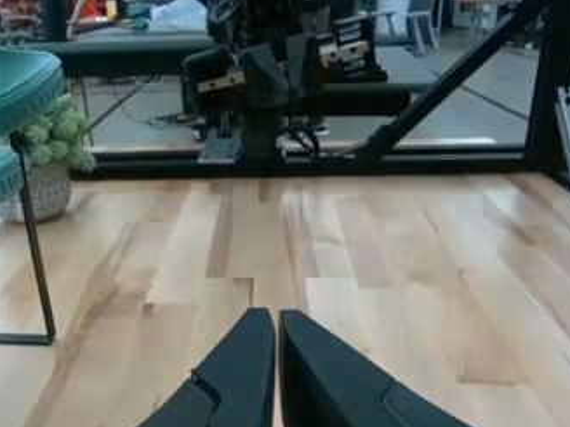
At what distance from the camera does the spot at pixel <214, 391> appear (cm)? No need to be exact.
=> ~7 centimetres
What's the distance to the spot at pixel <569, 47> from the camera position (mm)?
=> ~687 millimetres
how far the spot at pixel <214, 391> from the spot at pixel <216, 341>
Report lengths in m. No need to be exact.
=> ~0.27 metres
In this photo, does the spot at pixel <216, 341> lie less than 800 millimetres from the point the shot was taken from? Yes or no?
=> yes
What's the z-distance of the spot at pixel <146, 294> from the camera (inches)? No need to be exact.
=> ~15 inches
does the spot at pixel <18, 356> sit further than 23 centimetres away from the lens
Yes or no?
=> yes
